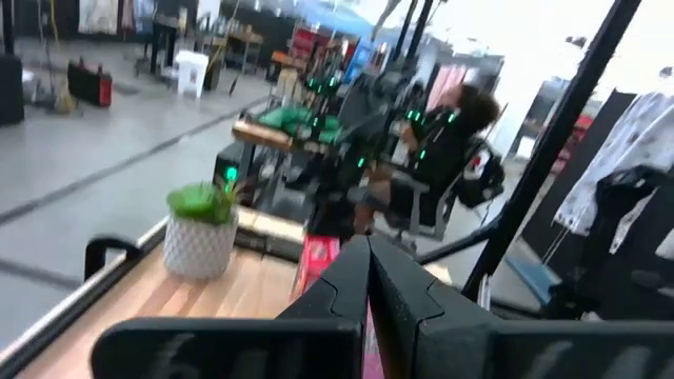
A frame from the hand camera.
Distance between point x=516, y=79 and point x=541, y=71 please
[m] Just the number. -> 0.32
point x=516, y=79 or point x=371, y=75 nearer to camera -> point x=371, y=75
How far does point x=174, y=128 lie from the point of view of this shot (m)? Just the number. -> 4.25
